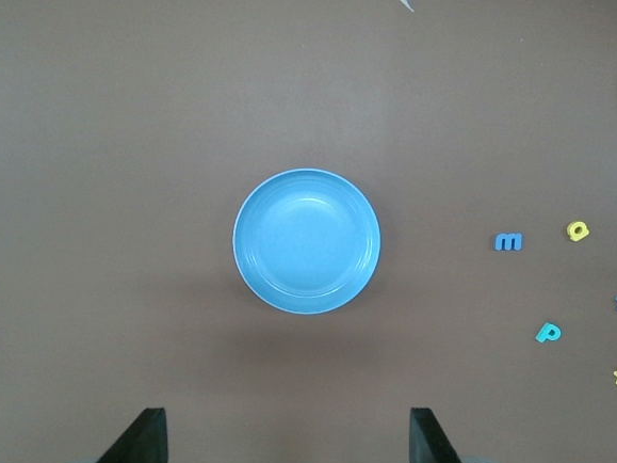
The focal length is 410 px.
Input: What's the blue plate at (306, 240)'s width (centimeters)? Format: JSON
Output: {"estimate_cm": 19.5}
